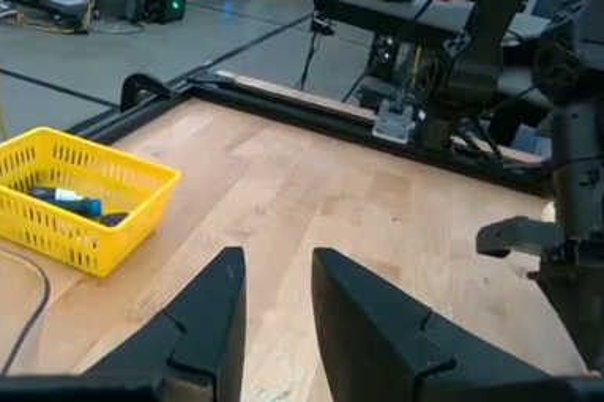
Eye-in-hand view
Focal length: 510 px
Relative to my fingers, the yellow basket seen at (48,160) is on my left.
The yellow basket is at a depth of 49 cm.
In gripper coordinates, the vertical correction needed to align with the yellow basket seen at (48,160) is 10 cm down.
